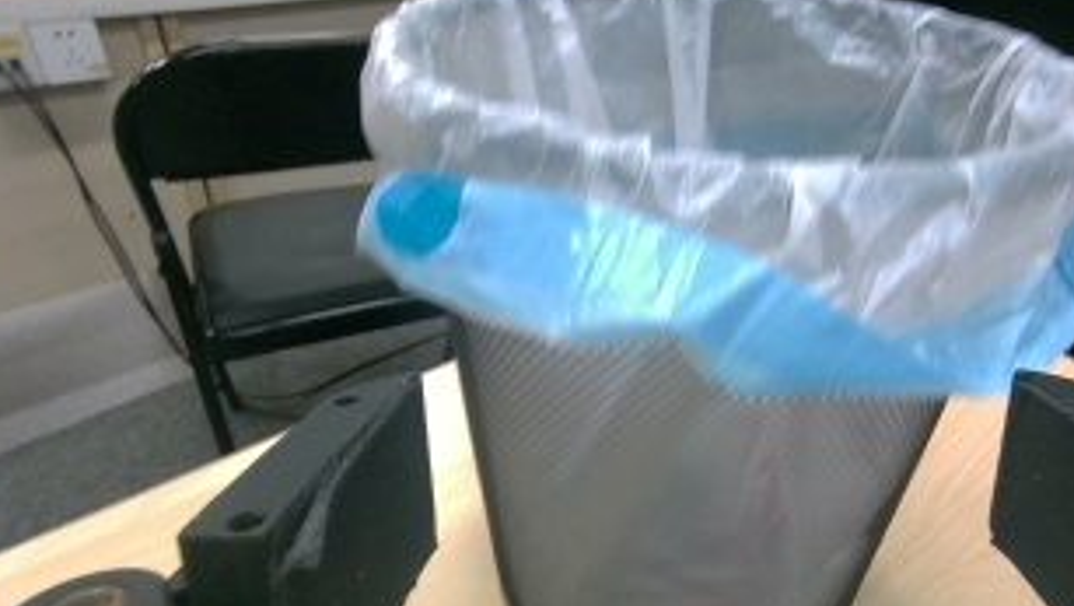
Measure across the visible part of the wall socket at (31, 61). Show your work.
True size ≈ 7.7 cm
Endpoints: (28, 26), (34, 81)
Size in the image = √((34 - 28)² + (81 - 26)²) = 55 px
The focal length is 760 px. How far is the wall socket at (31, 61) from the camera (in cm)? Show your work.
Distance from the camera = focal length · true size / size in the image = 760 · 7.7 / 55 = 106.4 cm
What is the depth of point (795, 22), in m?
0.342
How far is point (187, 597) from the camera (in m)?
0.067
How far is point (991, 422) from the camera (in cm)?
53.4
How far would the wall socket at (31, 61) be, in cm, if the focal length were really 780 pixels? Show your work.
Distance from the camera = focal length · true size / size in the image = 780 · 7.7 / 55 = 109.2 cm
